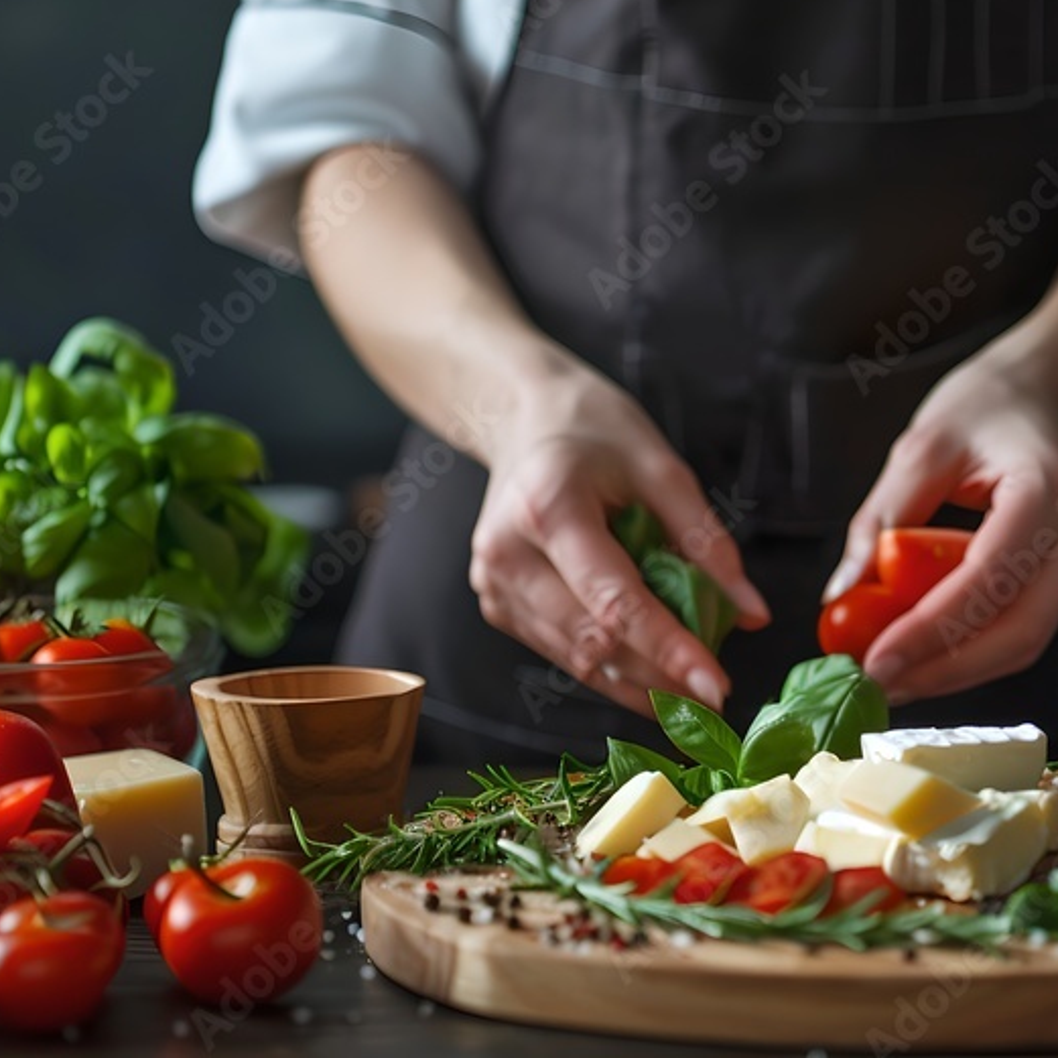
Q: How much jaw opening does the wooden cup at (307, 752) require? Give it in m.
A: 0.077
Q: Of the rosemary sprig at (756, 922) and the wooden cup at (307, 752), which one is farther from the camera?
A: wooden cup
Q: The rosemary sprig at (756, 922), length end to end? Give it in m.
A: 0.157
